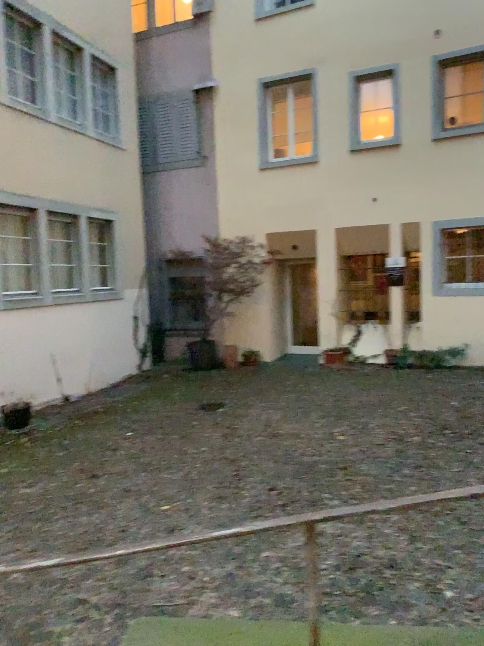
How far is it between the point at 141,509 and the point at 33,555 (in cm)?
88

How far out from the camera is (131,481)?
15.4 feet

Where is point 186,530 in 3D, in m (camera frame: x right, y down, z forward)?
(-0.38, 1.50, 3.75)

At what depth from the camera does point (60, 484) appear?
15.2 ft

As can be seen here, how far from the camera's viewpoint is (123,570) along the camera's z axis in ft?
10.8

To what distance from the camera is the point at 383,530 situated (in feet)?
11.5

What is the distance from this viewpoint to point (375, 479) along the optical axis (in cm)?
443

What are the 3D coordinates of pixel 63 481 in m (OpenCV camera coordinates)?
(-1.57, 1.46, 4.70)

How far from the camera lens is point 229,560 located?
10.9 ft

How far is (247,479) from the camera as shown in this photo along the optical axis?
4.64 m

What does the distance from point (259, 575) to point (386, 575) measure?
0.71 m

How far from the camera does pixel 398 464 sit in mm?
4738

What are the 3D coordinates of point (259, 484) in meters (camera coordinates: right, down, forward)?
(0.16, 1.43, 4.52)

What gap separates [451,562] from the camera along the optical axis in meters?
3.08
